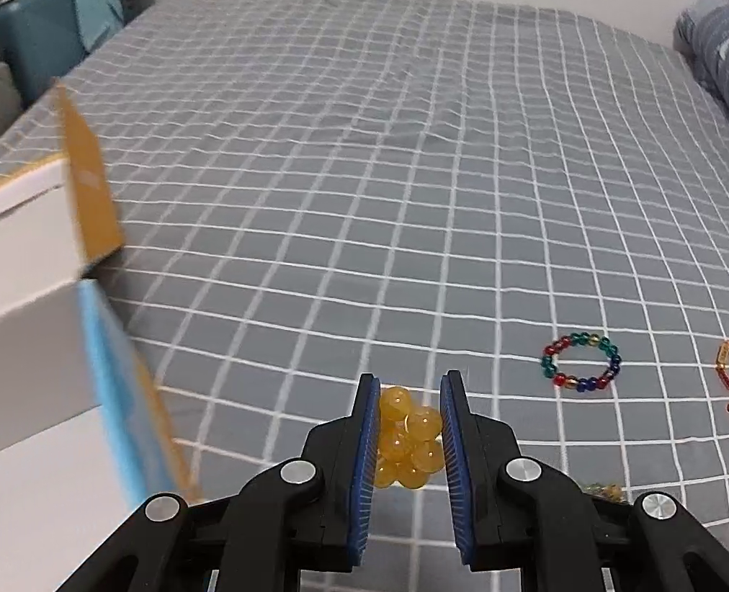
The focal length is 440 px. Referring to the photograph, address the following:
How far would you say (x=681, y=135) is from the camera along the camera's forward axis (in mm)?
611

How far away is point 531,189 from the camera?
0.488 metres

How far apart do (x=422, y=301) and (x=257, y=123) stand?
382mm

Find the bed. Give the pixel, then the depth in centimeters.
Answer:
[412,136], 55.6 centimeters

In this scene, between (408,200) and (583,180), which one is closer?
(408,200)

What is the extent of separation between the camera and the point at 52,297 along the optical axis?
213mm

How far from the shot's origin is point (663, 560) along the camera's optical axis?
0.151 feet

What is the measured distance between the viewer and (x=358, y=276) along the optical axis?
15.26 inches

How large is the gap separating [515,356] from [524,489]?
0.910 ft

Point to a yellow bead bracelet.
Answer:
[408,449]

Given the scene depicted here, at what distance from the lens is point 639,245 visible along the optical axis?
1.402 ft

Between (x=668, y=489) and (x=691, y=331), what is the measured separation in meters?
0.173

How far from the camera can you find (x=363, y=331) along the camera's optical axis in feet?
1.140

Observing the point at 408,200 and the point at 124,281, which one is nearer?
the point at 124,281

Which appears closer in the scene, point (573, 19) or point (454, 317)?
point (454, 317)

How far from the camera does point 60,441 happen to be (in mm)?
270

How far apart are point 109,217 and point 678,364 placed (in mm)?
535

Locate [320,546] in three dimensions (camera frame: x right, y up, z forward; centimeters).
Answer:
(-0.8, -4.0, 6.3)

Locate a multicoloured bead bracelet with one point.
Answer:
[581, 364]

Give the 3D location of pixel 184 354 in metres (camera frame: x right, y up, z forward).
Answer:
(-0.142, -0.046, 0.327)
